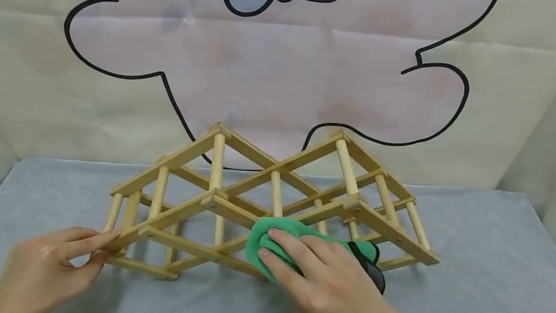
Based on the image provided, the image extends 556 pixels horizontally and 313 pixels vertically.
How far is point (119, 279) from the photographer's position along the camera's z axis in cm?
50.9

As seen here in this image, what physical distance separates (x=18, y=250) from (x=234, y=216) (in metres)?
0.226

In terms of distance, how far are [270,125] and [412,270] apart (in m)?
0.369

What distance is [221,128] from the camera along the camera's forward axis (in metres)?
0.433

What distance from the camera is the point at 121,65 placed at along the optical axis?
0.558 metres

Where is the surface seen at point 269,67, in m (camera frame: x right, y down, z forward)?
(-0.014, -0.157, 0.583)

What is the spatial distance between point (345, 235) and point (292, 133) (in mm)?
227

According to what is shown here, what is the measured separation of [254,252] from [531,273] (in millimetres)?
520

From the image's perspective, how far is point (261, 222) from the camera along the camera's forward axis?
1.252 feet

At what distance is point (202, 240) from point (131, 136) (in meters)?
0.254

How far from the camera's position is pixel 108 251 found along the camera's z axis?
0.449 meters

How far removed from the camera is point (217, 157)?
15.90 inches

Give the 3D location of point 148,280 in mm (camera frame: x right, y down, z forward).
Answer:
(-193, 204, 511)

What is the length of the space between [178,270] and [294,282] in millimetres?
238

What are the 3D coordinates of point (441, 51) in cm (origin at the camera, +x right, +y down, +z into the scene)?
(24.5, -17.3, 55.2)

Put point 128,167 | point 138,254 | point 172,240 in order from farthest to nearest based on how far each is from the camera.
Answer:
point 128,167
point 138,254
point 172,240

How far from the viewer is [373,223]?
15.59 inches

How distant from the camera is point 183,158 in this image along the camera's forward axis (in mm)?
470

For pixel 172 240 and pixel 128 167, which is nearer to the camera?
pixel 172 240

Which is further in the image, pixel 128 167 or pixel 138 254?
pixel 128 167

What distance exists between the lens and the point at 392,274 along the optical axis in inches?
22.44

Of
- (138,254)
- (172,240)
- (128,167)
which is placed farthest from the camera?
(128,167)
